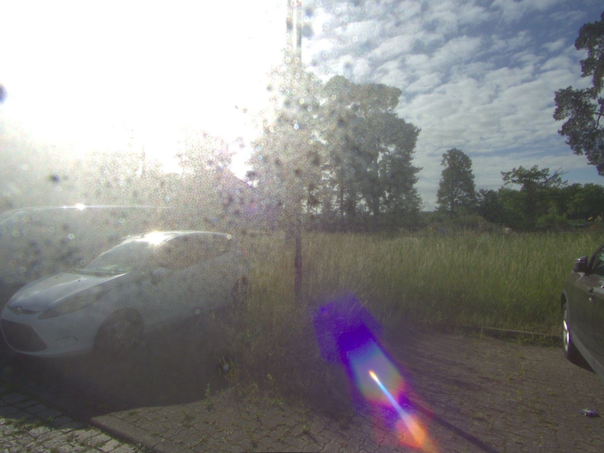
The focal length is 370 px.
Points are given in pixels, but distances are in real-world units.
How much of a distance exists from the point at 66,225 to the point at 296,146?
519 cm

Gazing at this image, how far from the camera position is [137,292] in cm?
456

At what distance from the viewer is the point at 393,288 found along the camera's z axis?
593 centimetres

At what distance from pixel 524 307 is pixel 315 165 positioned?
5800 centimetres

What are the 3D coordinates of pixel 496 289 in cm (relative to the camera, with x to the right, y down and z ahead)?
(331, 103, 650)

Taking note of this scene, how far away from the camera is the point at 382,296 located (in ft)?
18.7

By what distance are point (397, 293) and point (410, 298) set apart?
214mm

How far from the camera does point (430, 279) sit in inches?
269

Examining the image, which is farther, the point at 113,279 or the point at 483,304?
the point at 483,304

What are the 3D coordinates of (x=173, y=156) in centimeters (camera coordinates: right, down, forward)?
(-2332, -1222, 6631)

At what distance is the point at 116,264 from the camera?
494 cm

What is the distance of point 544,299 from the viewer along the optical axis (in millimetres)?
5856

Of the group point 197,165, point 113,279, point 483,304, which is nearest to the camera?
point 113,279

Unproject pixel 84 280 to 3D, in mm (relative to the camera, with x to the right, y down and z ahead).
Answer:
(-2672, 639, 4396)

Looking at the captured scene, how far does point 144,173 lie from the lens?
3557cm

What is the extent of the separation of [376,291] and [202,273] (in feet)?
9.33

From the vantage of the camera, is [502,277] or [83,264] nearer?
[83,264]

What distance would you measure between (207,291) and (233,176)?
58.8 meters

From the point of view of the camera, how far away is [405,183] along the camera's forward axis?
1773 inches

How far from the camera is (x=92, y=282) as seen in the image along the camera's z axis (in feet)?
14.4

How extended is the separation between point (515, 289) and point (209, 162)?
62.6 m

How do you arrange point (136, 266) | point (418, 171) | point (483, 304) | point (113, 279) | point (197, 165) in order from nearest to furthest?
point (113, 279)
point (136, 266)
point (483, 304)
point (418, 171)
point (197, 165)

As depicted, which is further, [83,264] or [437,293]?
[437,293]
